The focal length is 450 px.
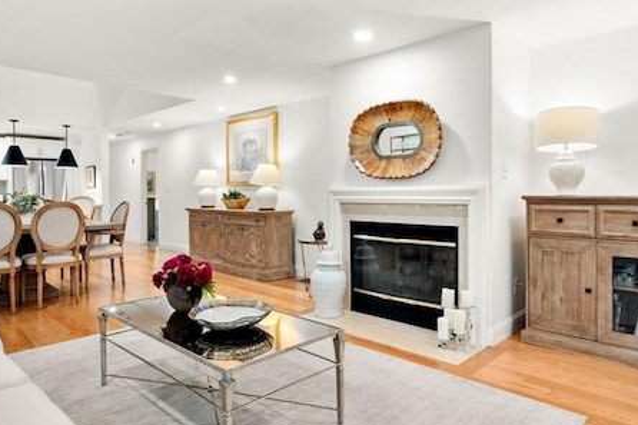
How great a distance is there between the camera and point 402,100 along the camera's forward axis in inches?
144

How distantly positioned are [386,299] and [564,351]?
4.50 ft

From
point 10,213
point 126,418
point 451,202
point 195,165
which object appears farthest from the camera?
point 195,165

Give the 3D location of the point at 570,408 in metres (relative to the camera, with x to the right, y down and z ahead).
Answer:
(1.29, 1.00, 2.34)

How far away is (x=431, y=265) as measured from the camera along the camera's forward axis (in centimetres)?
364

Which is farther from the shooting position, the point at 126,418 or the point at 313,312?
the point at 313,312

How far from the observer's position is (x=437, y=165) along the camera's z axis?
3510mm

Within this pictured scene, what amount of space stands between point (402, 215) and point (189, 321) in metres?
2.04

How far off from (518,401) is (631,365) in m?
1.04

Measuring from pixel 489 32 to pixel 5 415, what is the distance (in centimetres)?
339

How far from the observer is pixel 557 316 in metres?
3.18

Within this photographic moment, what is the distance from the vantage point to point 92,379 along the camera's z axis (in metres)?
2.66

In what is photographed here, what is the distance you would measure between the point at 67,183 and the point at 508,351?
9435 mm

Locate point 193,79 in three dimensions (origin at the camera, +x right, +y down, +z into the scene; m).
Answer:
(-1.36, -1.45, 4.78)

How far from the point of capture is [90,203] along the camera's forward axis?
6.88m

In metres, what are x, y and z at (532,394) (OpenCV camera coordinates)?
(1.18, 1.00, 2.50)

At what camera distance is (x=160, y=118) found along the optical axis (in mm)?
7017

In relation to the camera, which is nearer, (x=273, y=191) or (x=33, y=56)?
(x=33, y=56)

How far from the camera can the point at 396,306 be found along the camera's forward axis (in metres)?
3.84

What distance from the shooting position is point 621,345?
293 centimetres

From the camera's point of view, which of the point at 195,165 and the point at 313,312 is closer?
the point at 313,312

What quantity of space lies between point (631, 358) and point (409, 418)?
1.67 metres

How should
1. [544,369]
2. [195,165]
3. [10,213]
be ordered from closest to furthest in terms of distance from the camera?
[544,369]
[10,213]
[195,165]
